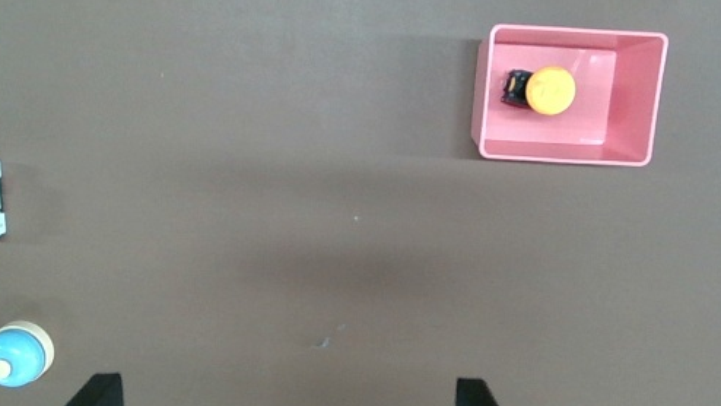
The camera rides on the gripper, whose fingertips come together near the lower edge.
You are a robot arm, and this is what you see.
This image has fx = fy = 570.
Q: How far is it from the fingertips to the yellow button? [centimetres]
A: 36.7 cm
